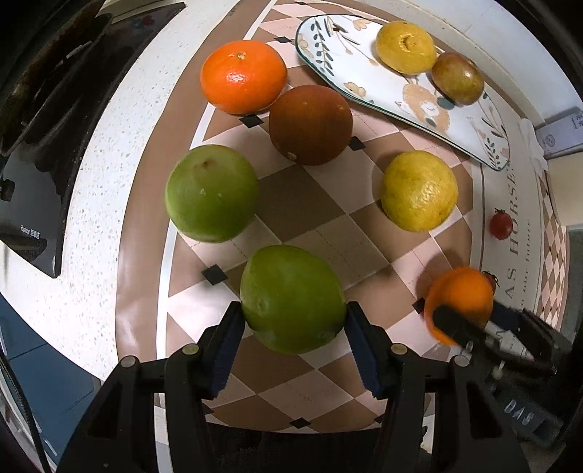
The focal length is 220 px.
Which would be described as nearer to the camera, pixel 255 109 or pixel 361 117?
pixel 255 109

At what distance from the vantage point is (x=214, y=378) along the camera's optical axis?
64 mm

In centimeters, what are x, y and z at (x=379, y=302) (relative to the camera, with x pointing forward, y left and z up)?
(15.7, -6.5, -4.3)

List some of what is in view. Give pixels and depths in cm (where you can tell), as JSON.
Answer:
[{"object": "glossy black appliance", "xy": [32, 182]}, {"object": "mat", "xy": [328, 225], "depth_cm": 15.4}]

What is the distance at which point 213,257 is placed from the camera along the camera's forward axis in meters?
0.145

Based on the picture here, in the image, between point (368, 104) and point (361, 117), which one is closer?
point (368, 104)

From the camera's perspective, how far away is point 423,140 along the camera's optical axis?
0.167 meters

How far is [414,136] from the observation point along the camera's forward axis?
166mm

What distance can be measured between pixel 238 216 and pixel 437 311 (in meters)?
0.138

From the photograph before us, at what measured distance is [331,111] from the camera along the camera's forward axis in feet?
0.347

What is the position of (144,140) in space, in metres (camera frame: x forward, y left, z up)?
(0.140, 0.124, 0.089)

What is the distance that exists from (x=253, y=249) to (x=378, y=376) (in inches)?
4.35

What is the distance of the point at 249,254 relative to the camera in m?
0.148

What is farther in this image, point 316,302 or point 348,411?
point 348,411

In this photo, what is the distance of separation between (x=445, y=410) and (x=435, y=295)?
0.101m

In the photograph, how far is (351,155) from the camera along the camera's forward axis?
6.22 inches

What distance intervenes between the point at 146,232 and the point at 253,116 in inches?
4.71

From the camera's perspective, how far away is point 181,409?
0.044 metres
